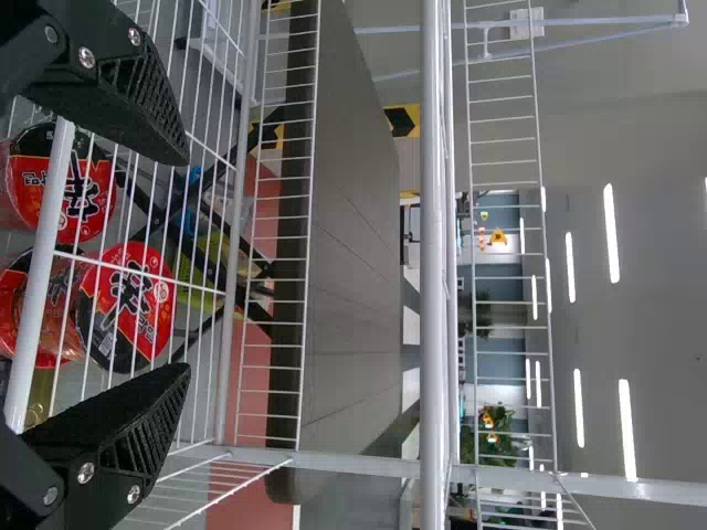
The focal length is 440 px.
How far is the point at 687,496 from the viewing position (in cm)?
39.6

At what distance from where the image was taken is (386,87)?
1.702 metres

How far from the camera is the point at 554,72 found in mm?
1529

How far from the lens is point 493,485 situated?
0.422 meters
